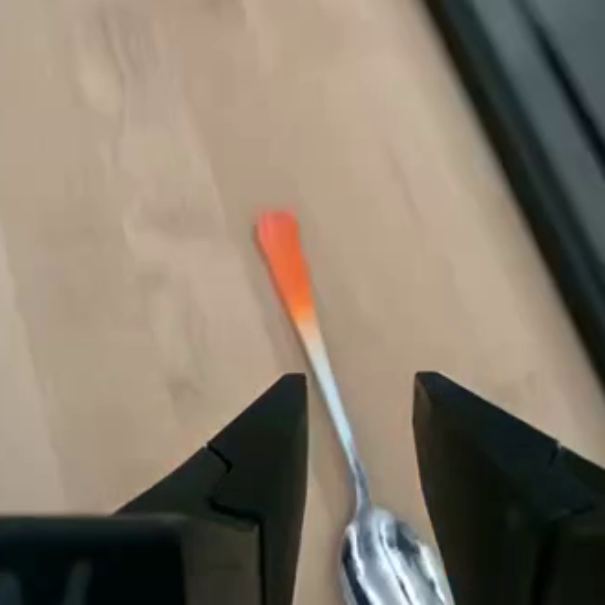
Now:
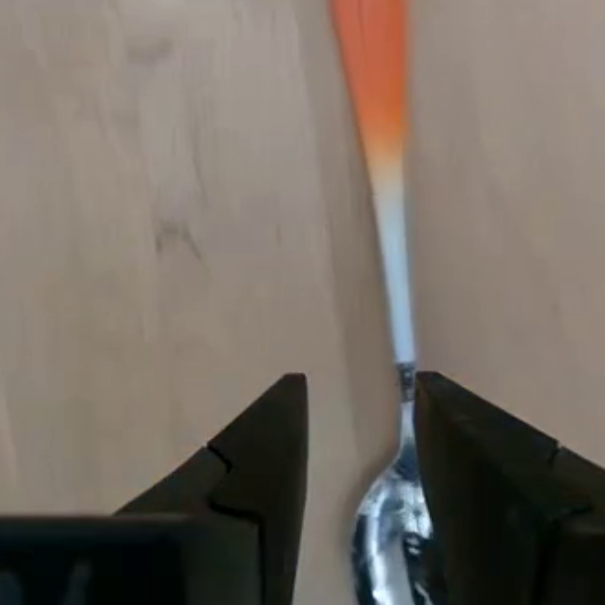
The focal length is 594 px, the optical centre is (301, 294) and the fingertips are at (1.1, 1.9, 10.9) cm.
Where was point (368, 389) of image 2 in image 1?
[327, 471]
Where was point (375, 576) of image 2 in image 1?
[366, 583]
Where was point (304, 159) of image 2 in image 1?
[258, 333]
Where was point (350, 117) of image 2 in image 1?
[281, 306]
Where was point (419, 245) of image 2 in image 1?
[339, 374]
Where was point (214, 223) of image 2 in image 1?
[207, 378]
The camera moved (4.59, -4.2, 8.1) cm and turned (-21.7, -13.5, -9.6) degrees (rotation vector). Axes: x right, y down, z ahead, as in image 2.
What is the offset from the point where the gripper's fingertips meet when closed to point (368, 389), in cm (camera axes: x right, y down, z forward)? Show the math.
In image 1: (327, 471)
Lens distortion: small
With the camera's turn undone = (327, 471) rotated by (21.7, 13.5, 9.6) degrees = (457, 257)
Parallax in y = 257 - 389 = -132 px
Pixels from centre = 257 - 294 = -37 px
Depth = (focal length * move down - pixels from centre * move ahead) / parallax = (594 * (-4.2) - (-37) * 8.1) / (-132) = (-2494.8 - (-299.7)) / (-132) = -2195.1 / (-132) = 16.6 cm
Right of the camera = (x - centre x) * depth / focal length = (368 - 301) * 16.6 / 594 = 1.9 cm
Down from the camera = (y - centre y) * depth / focal length = (389 - 294) * 16.6 / 594 = 2.7 cm
Offset = (right, down, depth) - fingertips = (1.9, 2.7, 16.6) - (1.1, 1.9, 10.9) = (0.8, 0.8, 5.7) cm
Between the fingers? no
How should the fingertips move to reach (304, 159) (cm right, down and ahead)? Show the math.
In image 1: (258, 333)
Lens distortion: small
With the camera's turn undone = (258, 333) rotated by (21.7, 13.5, 9.6) degrees = (415, 105)
Parallax in x = 415 - 304 = 111 px
Pixels from centre = 415 - 301 = 114 px
Depth = (focal length * move right - pixels from centre * move ahead) / parallax = (594 * 4.59 - 114 * 8.1) / 111 = (2726.46 - 923.4) / 111 = 1803.06 / 111 = 16.2 cm
Right of the camera = (x - centre x) * depth / focal length = (304 - 301) * 16.2 / 594 = 0.1 cm
Down from the camera = (y - centre y) * depth / focal length = (159 - 294) * 16.2 / 594 = -3.7 cm
Offset = (right, down, depth) - fingertips = (0.1, -3.7, 16.2) - (1.1, 1.9, 10.9) = (-1.0, -5.6, 5.3) cm
Between the fingers? no
